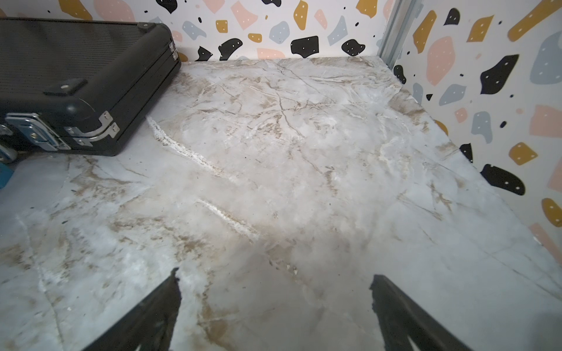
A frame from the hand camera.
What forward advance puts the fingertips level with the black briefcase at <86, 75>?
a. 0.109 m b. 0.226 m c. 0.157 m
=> c. 0.157 m
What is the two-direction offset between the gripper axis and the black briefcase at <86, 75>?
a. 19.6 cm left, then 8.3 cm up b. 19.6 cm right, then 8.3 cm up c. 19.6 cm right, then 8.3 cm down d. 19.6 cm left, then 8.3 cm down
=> a. 19.6 cm left, then 8.3 cm up
